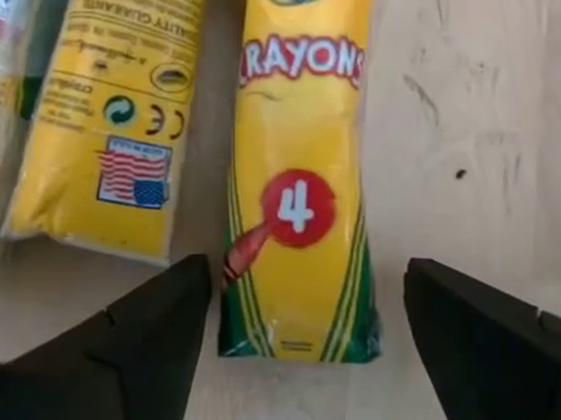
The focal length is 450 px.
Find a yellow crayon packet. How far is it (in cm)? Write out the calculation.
Location: (96, 192)
Edge pixels: (45, 80), (188, 106)
Size in pixels = √((188 − 45)² + (106 − 80)²) = 145 px
Real size ≈ 2.8 cm
Distance = focal length × real size ÷ size in pixels = 450 × 2.8 ÷ 145 = 8.7 cm
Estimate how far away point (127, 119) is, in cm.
8.8
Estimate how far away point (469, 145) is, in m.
0.114
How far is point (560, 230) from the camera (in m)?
0.115
